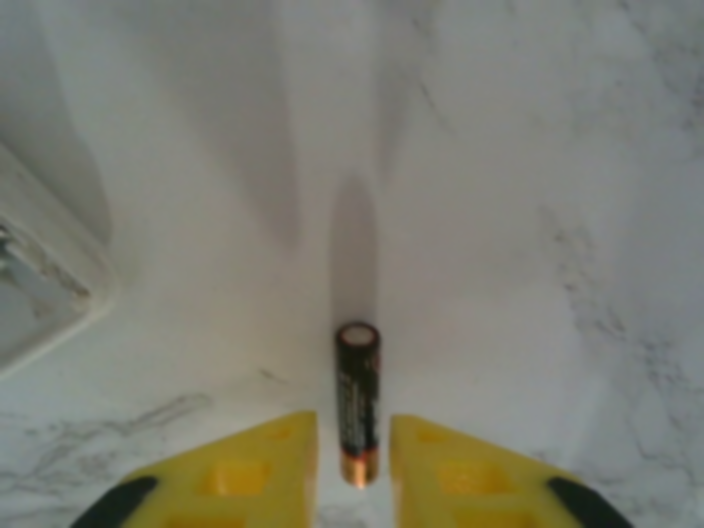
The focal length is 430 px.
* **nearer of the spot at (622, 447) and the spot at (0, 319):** The spot at (0, 319)
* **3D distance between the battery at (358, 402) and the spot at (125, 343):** 0.050 meters
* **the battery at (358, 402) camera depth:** 0.096 meters
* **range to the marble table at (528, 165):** 0.091 meters
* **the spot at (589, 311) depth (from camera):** 0.114 meters
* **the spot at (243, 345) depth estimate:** 0.094 meters
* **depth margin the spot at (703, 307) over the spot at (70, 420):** 0.031 meters
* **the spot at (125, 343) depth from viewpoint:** 0.088 meters
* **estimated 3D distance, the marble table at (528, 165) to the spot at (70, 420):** 0.112 meters
